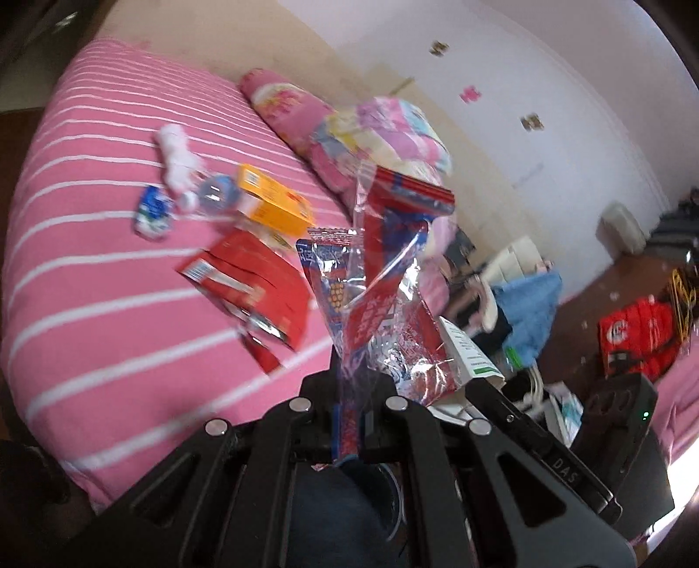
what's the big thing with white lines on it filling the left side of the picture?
a pink striped bed
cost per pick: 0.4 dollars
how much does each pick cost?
each pick costs 0.4 dollars.
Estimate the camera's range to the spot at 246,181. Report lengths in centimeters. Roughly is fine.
About 36 cm
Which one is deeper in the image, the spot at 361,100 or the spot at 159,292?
The spot at 361,100
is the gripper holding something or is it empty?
it's holding a shiny red and blue wrapper.
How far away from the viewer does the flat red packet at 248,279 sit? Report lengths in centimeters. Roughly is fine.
About 33 cm
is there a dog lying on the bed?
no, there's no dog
